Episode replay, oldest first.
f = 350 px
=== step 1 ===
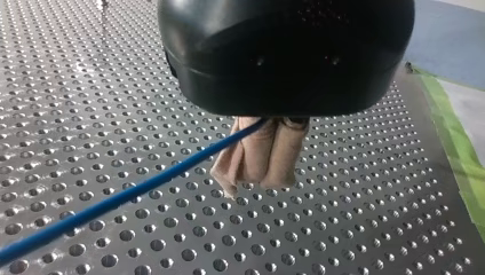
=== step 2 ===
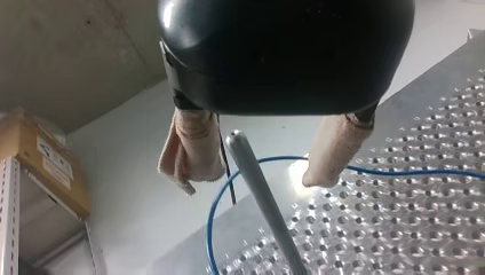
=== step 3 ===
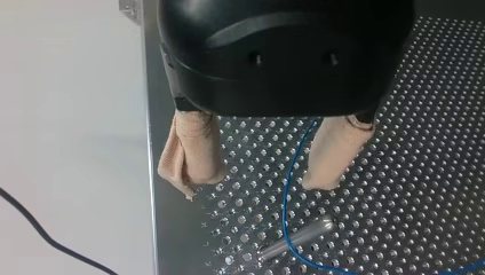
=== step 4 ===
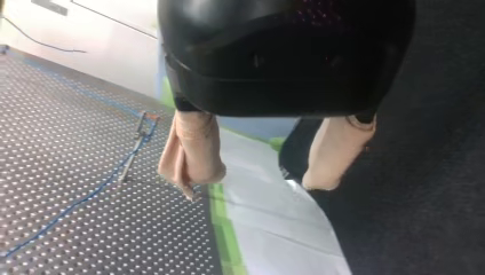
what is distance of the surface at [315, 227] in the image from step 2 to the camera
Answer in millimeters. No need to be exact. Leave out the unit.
310

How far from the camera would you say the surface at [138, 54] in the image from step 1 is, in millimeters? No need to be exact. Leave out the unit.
453

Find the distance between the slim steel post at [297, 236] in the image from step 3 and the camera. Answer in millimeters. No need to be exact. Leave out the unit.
282

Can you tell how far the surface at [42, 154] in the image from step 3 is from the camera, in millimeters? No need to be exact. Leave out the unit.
369

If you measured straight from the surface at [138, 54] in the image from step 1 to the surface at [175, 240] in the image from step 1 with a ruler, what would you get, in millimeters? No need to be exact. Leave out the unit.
310

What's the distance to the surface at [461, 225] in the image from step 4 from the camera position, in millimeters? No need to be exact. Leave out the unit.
649

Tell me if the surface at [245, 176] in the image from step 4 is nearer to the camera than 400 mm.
No.

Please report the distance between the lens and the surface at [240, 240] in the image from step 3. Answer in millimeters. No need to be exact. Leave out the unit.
377

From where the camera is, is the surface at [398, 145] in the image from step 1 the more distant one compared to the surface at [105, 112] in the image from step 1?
Yes.

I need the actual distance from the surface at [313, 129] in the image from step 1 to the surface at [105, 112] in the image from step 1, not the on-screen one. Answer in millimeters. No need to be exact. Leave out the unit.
211

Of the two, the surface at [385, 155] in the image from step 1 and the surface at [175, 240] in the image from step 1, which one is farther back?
surface at [385, 155] in the image from step 1

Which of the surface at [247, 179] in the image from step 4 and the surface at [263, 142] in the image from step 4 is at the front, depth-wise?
surface at [247, 179] in the image from step 4

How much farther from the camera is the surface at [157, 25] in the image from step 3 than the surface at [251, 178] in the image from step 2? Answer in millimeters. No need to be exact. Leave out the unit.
270

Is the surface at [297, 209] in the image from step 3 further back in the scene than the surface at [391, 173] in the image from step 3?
No.

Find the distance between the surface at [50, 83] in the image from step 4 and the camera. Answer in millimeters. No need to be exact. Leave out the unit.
852

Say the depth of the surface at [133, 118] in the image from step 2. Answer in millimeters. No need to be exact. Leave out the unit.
2137

